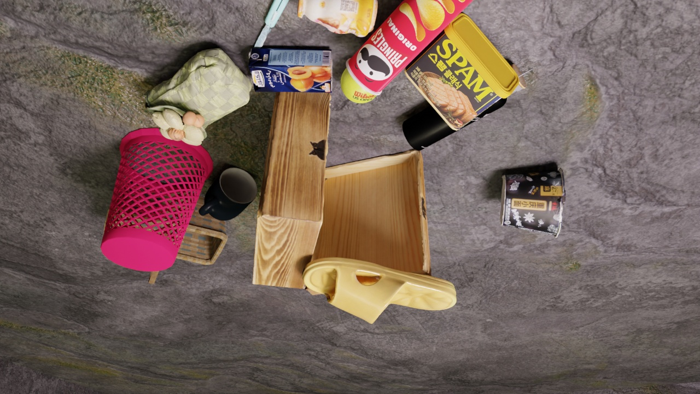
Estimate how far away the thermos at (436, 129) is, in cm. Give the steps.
Opposite edges: (405, 138), (531, 71)
Real size parallel to the image plane ≈ 24.0 cm
Size in pixels = √((531 - 405)² + (138 - 71)²) = 143 px
Focal length ≈ 500 px
Depth = focal length × real size / size in pixels = 500 × 24.0 / 143 = 83.9 cm
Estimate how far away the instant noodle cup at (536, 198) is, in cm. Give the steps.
Opposite edges: (556, 169), (556, 237)
Real size parallel to the image plane ≈ 13.6 cm
Size in pixels = 237 - 169 = 68 px
Depth = focal length × real size / size in pixels = 500 × 13.6 / 68 = 100.0 cm
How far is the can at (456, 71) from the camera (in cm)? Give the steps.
Opposite edges: (444, 28), (507, 97)
Real size parallel to the image plane ≈ 14.0 cm
Size in pixels = √((507 - 444)² + (97 - 28)²) = 93 px
Depth = focal length × real size / size in pixels = 500 × 14.0 / 93 = 75.3 cm
